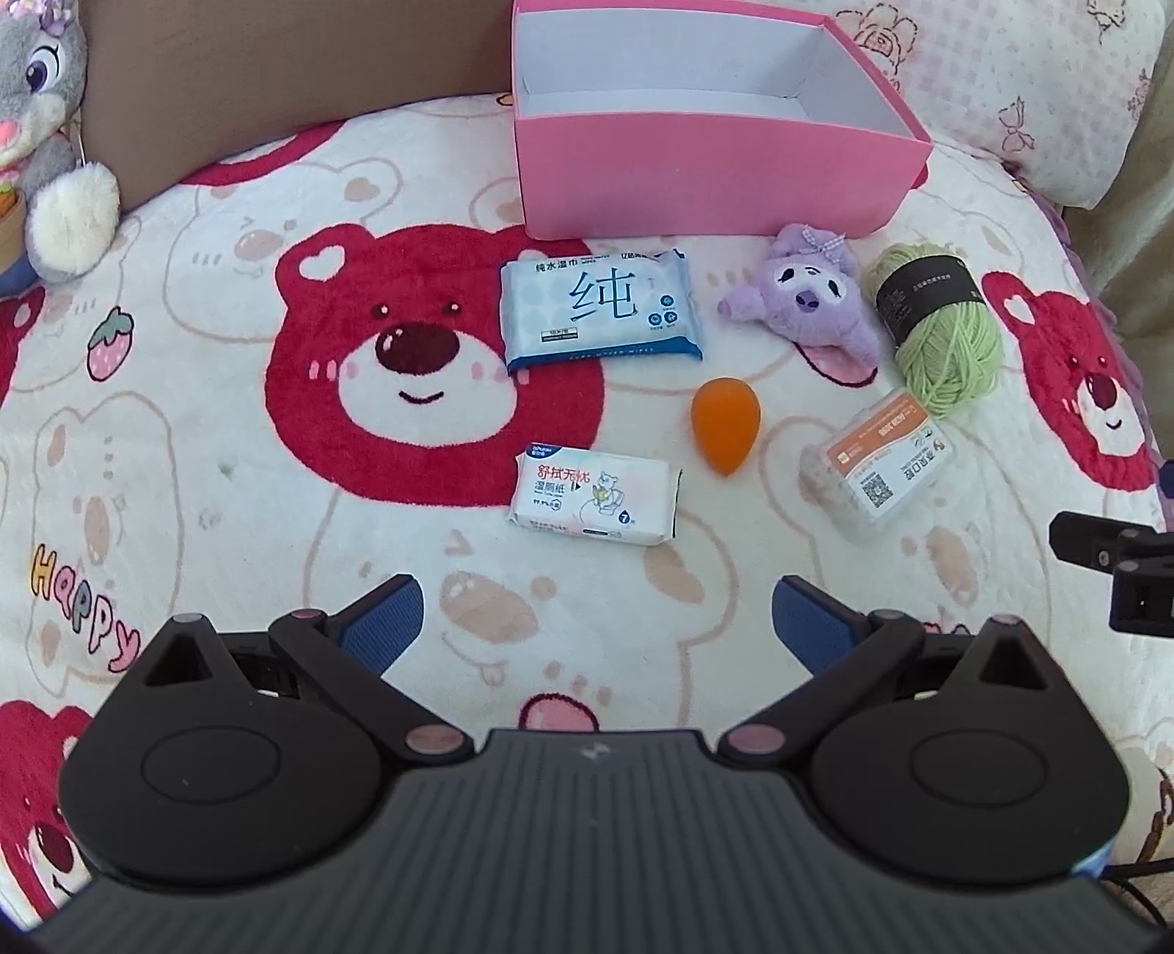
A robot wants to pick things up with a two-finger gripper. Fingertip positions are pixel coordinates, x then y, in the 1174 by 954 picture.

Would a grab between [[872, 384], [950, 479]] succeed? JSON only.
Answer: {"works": true}

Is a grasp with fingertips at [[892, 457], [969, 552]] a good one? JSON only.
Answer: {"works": false, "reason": "finger_hits_object"}

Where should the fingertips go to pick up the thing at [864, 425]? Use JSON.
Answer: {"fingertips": [[838, 409], [914, 514]]}

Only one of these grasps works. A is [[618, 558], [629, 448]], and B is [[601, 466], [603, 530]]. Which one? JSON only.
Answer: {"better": "A", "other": "too_narrow"}

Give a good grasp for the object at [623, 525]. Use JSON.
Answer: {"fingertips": [[586, 558], [605, 440]]}

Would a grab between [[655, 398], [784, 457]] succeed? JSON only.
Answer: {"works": true}

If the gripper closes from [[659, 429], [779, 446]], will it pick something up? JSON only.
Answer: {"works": true}

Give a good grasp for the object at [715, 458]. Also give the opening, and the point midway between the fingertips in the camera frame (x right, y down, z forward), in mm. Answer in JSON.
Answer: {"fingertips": [[671, 433], [770, 435]], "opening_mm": 60, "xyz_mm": [75, -10, 311]}

